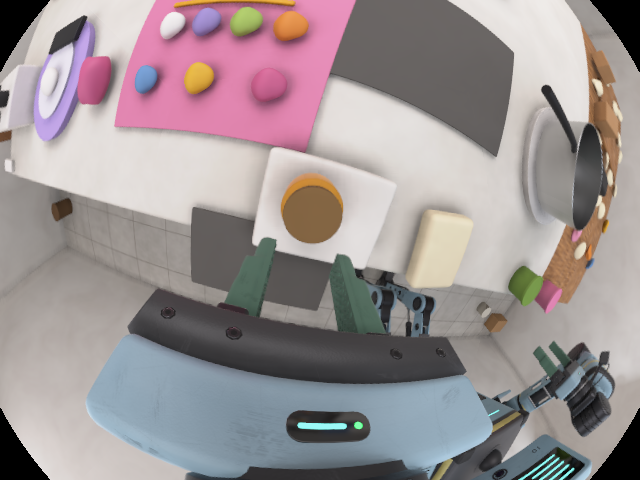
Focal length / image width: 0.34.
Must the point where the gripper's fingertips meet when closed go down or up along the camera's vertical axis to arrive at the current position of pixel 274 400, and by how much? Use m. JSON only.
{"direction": "down", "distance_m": 0.022}

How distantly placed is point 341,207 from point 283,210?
0.069m

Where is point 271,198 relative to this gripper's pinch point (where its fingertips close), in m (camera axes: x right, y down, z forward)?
(-0.060, -0.074, 0.159)

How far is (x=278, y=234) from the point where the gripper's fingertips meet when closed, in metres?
0.192

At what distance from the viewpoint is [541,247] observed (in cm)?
48.1

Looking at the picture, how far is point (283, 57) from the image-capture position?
270 mm

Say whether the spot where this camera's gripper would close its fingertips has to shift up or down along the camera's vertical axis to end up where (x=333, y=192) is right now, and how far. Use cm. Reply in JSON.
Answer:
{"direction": "up", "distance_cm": 6.7}

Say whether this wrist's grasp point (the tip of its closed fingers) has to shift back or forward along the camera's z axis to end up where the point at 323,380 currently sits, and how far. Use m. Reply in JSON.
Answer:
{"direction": "back", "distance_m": 0.104}

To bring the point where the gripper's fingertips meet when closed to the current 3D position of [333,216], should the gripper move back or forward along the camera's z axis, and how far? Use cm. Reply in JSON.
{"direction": "forward", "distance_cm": 8.2}

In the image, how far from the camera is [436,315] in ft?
5.181

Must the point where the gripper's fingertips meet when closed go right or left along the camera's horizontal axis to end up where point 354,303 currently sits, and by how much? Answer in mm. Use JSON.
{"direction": "right", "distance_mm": 28}

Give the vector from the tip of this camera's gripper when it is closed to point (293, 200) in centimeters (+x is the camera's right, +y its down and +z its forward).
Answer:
(-1.6, -5.4, 7.2)

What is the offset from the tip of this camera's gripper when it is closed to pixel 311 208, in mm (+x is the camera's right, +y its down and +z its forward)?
(2, -46, 77)

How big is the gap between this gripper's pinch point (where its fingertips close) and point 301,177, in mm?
146

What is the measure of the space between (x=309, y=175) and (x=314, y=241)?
0.086 metres

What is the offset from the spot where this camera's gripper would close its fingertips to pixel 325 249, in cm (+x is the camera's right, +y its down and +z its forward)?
(2.0, 0.2, 19.8)

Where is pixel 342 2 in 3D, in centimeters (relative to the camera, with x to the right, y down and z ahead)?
(4.1, -42.8, 22.1)

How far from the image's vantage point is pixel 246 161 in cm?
35.0

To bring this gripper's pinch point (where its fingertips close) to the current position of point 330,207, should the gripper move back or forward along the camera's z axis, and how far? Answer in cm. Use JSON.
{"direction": "forward", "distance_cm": 7.7}
